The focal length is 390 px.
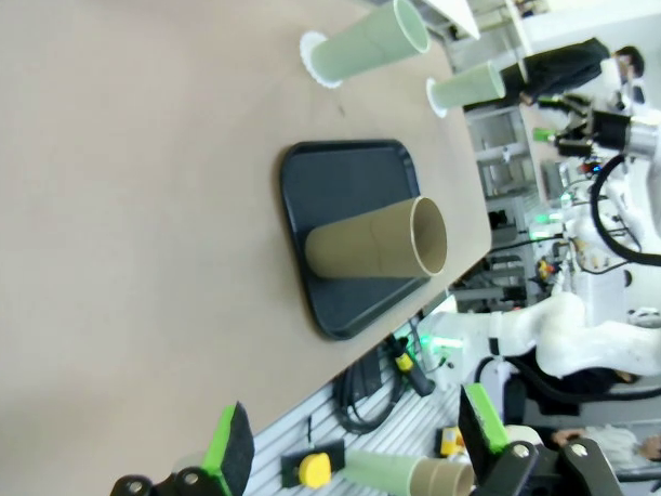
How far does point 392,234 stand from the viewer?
38.9 centimetres

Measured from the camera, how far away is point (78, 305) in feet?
0.91

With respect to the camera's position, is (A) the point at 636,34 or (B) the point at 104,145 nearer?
(B) the point at 104,145

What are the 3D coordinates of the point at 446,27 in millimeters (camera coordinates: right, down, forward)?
(1140, -2186, 3370)

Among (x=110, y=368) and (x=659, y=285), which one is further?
(x=659, y=285)

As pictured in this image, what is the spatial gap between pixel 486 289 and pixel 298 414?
1.96 meters

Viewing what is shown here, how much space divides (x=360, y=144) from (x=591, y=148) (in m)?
0.37

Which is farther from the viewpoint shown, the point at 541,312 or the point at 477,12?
the point at 477,12

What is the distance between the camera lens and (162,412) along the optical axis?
1.054 feet

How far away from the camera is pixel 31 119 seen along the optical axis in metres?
0.25

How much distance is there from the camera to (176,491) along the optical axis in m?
0.09

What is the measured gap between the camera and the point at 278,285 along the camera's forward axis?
0.45m

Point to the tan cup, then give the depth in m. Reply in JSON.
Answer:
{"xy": [372, 242], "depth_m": 0.408}

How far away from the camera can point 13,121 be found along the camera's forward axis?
241mm

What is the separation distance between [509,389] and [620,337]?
5.512 feet

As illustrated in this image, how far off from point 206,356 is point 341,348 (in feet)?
0.68

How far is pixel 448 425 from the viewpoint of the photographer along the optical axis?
103.7 cm

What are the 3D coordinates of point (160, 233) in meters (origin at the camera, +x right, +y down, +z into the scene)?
(-0.159, -0.014, 0.347)
